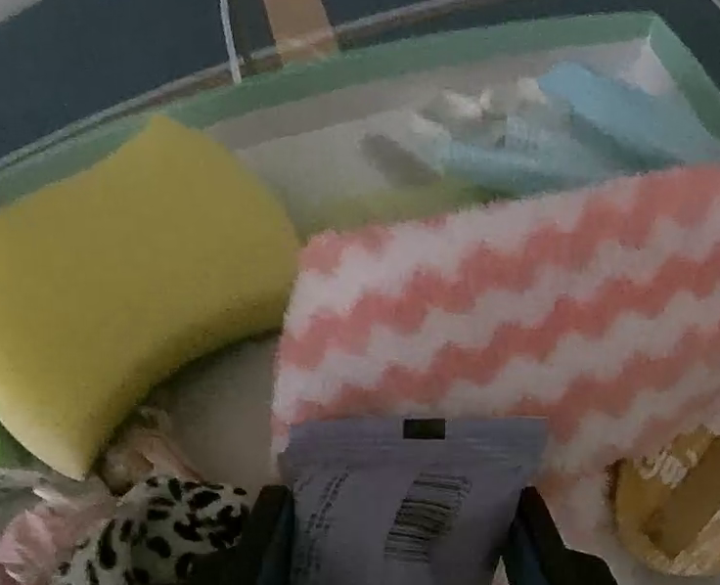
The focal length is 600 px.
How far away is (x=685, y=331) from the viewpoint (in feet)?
0.375

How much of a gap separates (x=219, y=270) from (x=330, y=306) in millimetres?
39

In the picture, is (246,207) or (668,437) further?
(246,207)

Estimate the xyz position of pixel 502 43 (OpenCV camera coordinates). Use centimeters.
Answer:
(5.1, -9.2, 20.4)

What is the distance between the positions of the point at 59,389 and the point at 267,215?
7.5cm

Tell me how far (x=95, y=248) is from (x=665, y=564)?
0.172m

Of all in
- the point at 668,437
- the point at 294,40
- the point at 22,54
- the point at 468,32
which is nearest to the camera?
the point at 668,437

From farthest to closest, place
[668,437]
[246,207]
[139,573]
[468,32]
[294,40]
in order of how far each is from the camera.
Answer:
[294,40], [468,32], [246,207], [668,437], [139,573]

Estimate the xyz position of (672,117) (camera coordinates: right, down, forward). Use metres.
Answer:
(0.084, -0.050, 0.144)

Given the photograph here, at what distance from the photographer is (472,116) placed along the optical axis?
215 millimetres

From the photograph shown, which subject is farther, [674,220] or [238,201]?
[238,201]

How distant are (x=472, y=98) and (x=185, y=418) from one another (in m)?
0.153

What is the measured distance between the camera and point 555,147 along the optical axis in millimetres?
161

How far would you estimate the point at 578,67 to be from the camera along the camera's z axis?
0.158m

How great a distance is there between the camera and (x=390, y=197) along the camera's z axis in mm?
204

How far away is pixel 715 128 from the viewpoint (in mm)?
184

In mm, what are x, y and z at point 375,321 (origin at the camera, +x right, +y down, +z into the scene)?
(3, 6, 129)

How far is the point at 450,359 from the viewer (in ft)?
0.413

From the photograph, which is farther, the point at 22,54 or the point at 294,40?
the point at 22,54

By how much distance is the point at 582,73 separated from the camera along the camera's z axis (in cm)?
15.7

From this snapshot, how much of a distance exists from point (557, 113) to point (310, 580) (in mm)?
140

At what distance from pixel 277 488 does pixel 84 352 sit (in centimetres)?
5.8

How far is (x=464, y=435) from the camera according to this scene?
120 millimetres
